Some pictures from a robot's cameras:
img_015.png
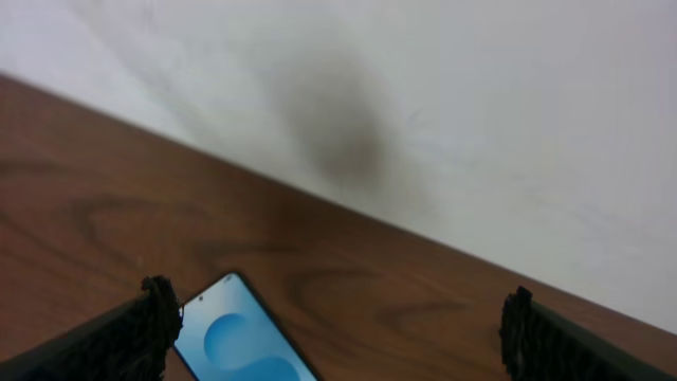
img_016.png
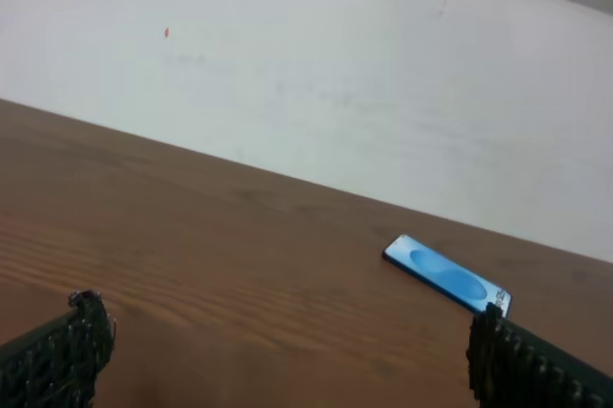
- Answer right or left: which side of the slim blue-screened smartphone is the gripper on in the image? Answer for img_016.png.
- left
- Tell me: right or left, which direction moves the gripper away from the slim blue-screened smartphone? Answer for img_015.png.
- right
